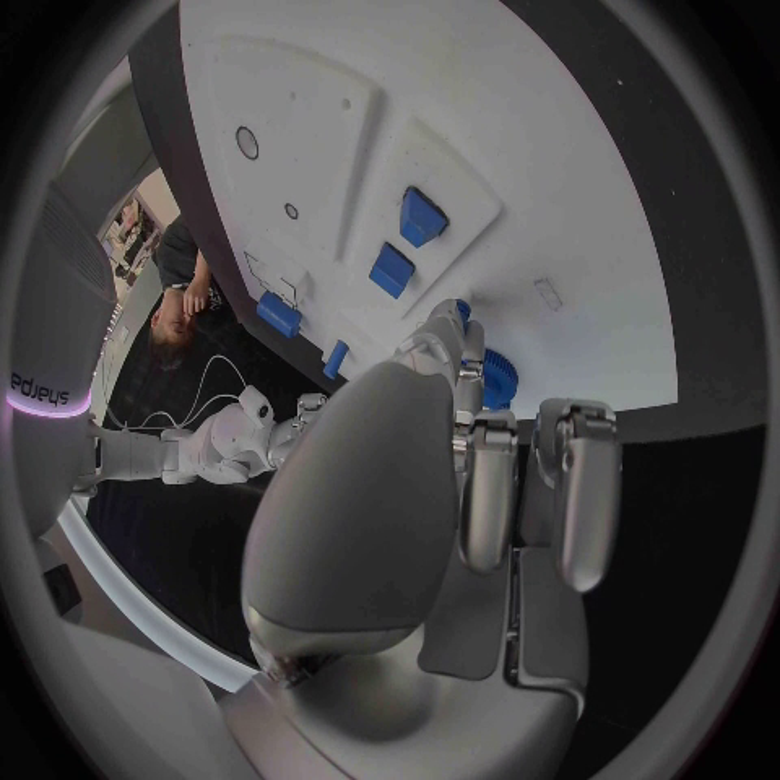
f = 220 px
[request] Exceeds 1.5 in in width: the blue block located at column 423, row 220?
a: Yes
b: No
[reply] b
